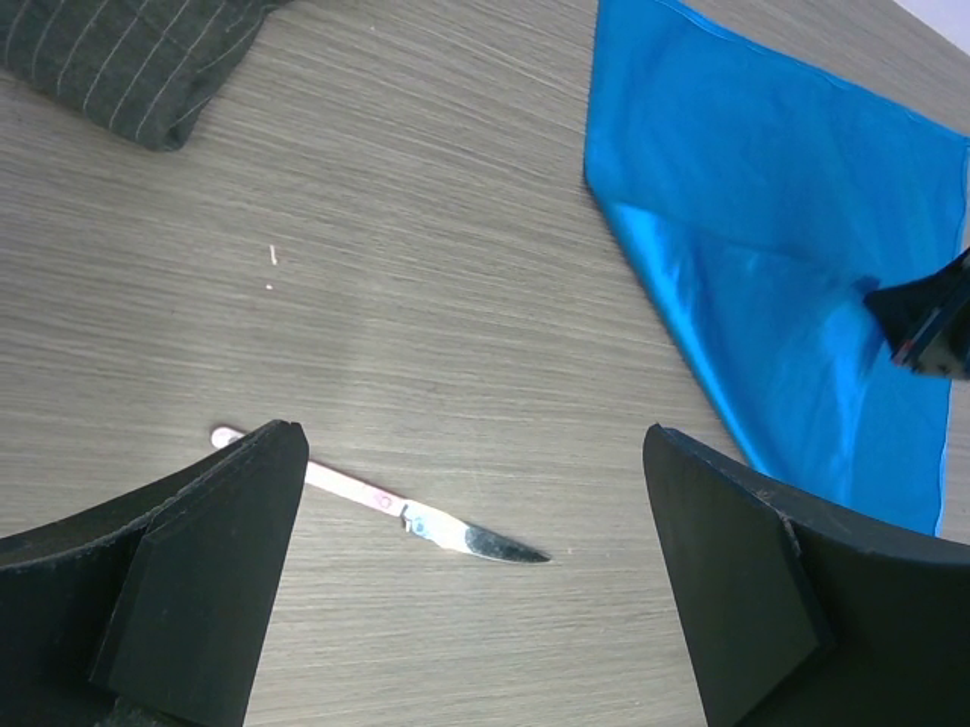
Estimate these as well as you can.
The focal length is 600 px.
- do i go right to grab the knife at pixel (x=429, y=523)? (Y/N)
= N
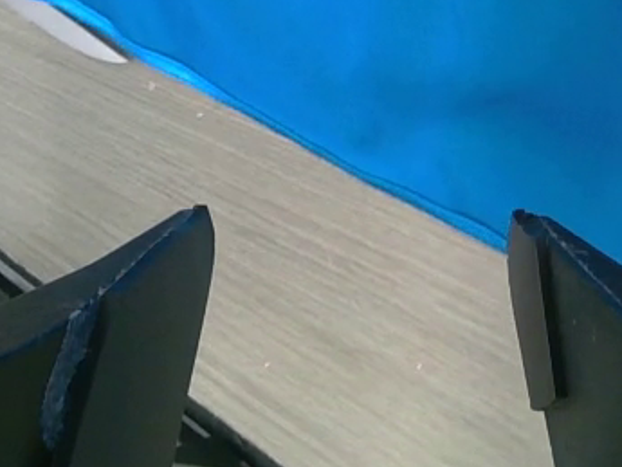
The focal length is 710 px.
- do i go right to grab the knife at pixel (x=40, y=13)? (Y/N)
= N
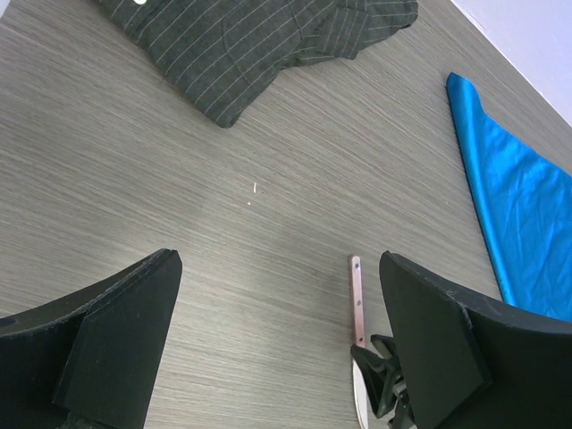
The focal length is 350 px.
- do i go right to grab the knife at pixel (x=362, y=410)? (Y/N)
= Y
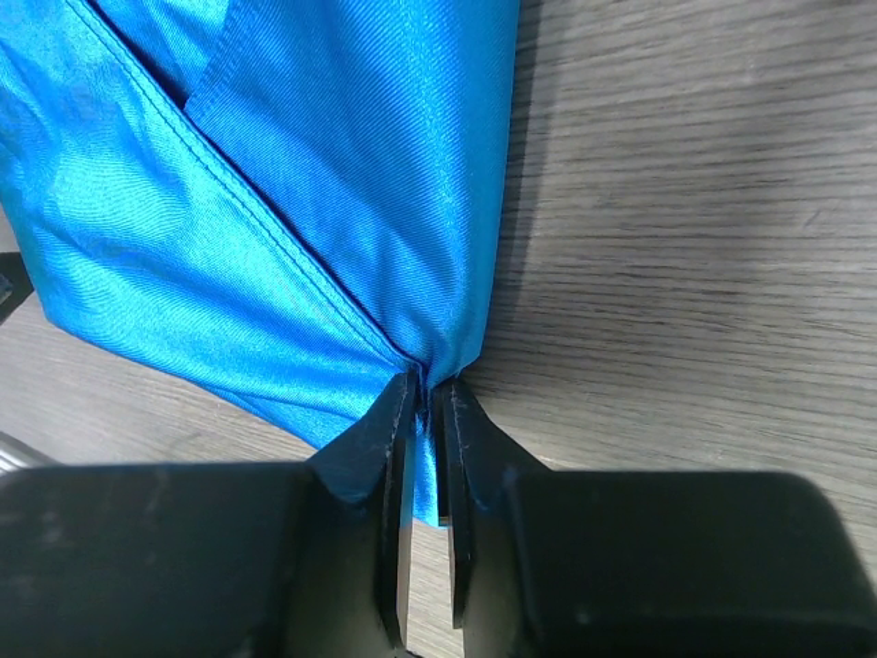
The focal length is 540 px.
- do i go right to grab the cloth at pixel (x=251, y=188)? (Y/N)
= N
